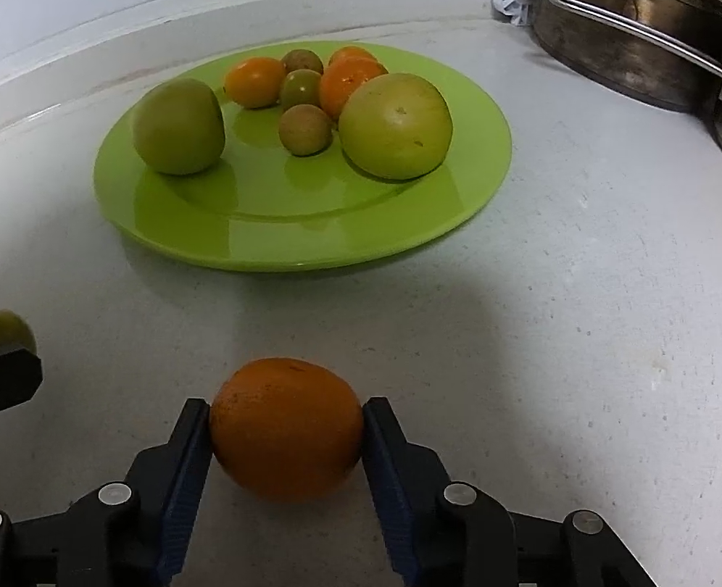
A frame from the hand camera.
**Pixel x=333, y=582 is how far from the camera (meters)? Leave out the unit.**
0.107

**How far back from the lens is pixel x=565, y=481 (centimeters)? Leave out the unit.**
12.5

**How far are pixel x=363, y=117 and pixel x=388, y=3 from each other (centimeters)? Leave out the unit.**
26.7

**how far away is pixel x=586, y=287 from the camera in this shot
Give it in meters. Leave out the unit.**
0.175

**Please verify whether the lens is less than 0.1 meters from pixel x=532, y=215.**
no

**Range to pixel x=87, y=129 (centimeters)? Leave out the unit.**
26.6

